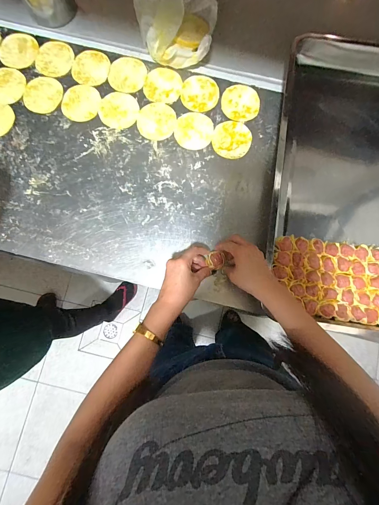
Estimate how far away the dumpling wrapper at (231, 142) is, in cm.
55.1
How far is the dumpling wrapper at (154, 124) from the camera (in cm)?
55.4
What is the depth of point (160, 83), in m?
0.564
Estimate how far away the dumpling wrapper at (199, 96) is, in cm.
56.5
